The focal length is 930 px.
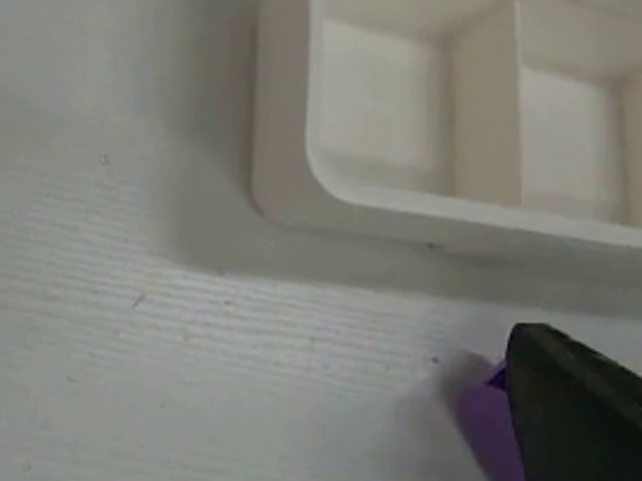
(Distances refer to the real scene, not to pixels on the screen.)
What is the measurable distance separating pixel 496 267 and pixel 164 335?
0.133m

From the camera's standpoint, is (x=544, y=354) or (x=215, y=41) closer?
(x=544, y=354)

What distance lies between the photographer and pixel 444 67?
1.150ft

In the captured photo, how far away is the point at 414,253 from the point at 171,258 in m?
0.091

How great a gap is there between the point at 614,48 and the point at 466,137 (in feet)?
0.245

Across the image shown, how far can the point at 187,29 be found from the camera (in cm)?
30.7

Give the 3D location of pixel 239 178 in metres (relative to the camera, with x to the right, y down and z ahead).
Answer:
(-0.027, -0.021, 0.306)

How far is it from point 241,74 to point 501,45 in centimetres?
9.1

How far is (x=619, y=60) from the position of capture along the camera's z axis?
1.213ft

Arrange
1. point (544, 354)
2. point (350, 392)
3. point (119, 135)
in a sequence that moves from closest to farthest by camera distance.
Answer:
1. point (544, 354)
2. point (119, 135)
3. point (350, 392)

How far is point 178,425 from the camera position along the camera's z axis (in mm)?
281

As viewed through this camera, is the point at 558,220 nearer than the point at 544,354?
No

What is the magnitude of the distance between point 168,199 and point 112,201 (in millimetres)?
19

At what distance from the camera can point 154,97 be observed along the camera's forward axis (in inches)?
11.70

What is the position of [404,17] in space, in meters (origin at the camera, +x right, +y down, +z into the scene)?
(0.030, -0.080, 0.334)

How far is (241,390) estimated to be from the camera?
0.292 meters

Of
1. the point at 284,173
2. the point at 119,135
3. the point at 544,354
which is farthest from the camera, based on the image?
the point at 119,135

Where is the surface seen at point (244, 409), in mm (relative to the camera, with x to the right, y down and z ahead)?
(-24, 53, 292)

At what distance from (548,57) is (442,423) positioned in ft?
0.488

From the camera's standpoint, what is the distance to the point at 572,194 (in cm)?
36.9

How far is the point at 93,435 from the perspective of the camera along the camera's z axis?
0.879 ft

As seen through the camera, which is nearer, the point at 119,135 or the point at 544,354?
the point at 544,354

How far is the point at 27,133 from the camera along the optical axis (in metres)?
0.275
